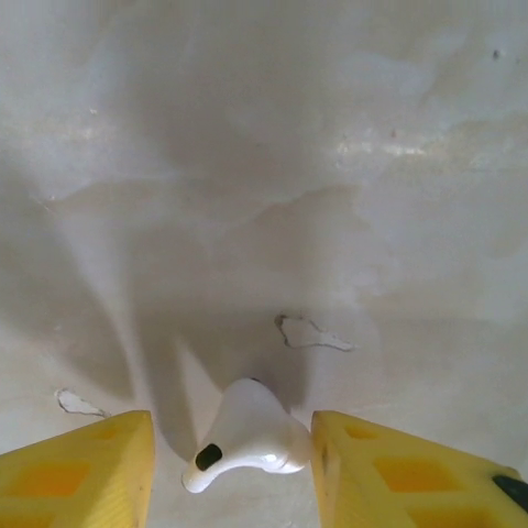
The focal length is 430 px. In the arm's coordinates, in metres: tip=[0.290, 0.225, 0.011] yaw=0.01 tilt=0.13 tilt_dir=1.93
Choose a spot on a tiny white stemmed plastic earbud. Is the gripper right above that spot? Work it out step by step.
Tiny white stemmed plastic earbud: pixel (250, 436)
Spot straight below the gripper: (233, 432)
Error right in the picture ≈ 0.003 m
Error up in the picture ≈ 0.007 m
Picture right, in the arm's axes = (cos(yaw), sin(yaw)) = (cos(0.01), sin(0.01)) = (1.000, 0.010)
Picture up, in the arm's axes = (-sin(yaw), cos(yaw)) = (-0.010, 1.000)
Move = error right × picture right + error up × picture up = 0.003 × (1.000, 0.010) + 0.007 × (-0.010, 1.000) = (0.003, 0.007) m
Goal = tip + move = (0.290, 0.225) + (0.003, 0.007) = (0.293, 0.232) m
Distance to move = √(0.003² + 0.007²) = 0.008 m
Lined up (within 0.02 m)? 0.008 < 0.02, so yes
